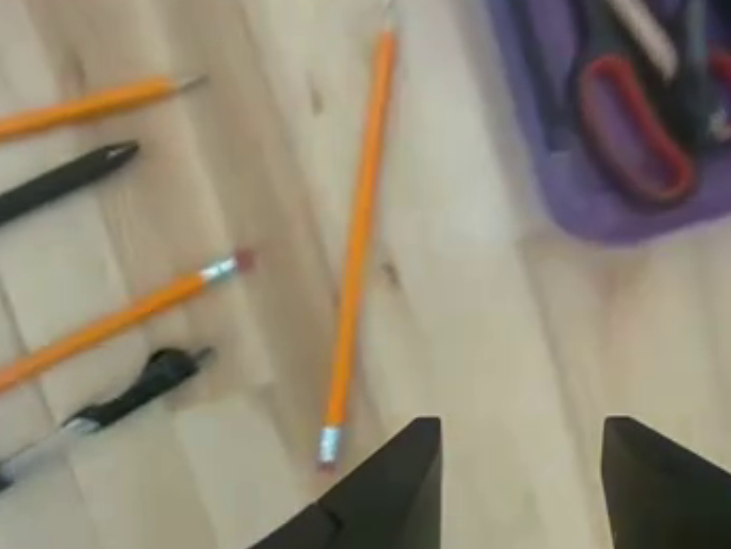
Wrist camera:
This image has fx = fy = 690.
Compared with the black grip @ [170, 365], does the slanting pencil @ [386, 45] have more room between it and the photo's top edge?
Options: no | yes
no
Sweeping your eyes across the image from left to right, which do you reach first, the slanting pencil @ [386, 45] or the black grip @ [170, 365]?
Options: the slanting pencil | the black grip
the black grip
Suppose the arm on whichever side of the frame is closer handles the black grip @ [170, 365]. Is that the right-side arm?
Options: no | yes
no
